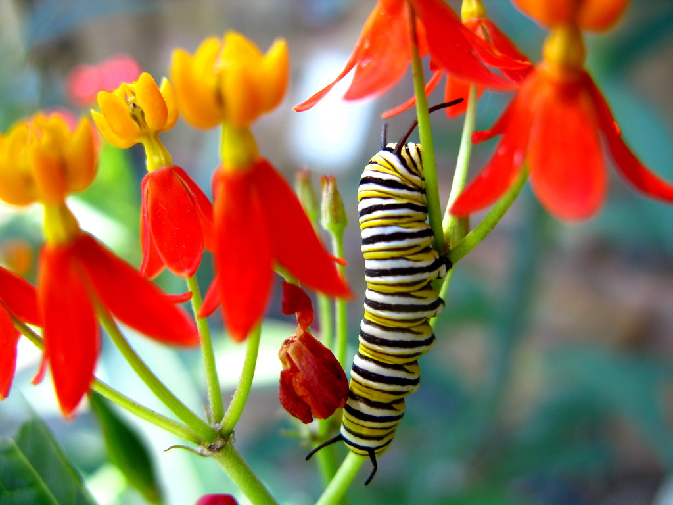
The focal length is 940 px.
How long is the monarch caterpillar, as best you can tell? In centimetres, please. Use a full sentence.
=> Judging from the image, the monarch caterpillar is about 2.5 centimetres long.
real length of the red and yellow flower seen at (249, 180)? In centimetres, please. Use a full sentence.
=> The physical length of the red and yellow flower seen at (249, 180) comes to roughly 1.7 centimetres.
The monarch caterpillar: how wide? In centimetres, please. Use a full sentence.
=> The physical width of the monarch caterpillar comes out to 0.5 centimetres.
